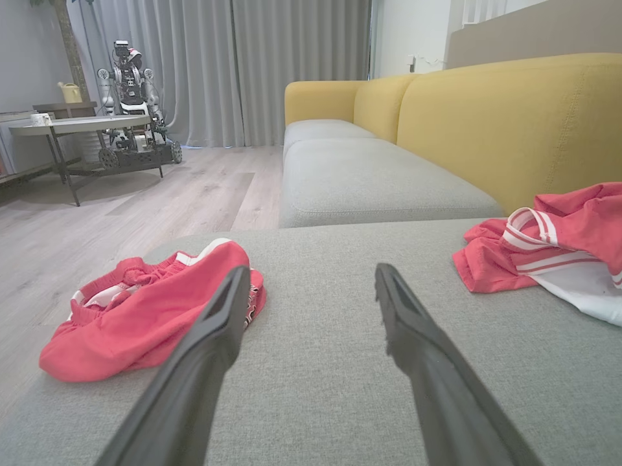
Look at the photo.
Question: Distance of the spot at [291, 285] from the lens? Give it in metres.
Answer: 0.379 metres, roughly.

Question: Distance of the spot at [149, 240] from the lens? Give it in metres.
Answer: 1.397 metres, roughly.

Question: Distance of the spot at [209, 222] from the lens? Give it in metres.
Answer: 1.575 metres, roughly.

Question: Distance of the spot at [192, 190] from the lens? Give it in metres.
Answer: 2.113 metres, roughly.

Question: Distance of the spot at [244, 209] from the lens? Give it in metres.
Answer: 1.755 metres, roughly.

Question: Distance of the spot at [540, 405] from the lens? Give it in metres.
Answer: 0.236 metres, roughly.

